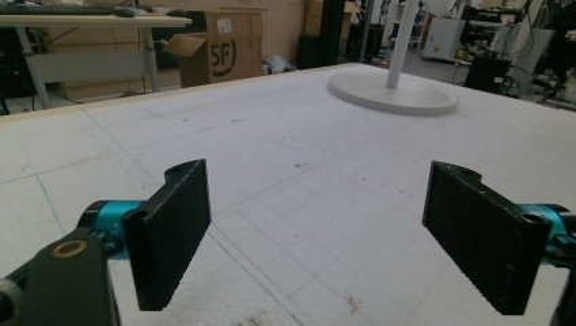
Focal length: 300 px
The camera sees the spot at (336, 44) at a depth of 160.1 cm.
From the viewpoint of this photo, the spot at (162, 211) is 7.2 cm away.
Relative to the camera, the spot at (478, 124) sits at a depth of 41.8 cm.
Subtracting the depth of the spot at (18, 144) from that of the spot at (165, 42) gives 163.7 cm.
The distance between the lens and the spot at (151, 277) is 7.0 cm.
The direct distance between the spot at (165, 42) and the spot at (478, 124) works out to 196.5 cm.
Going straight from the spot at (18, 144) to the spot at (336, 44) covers 156.3 cm.
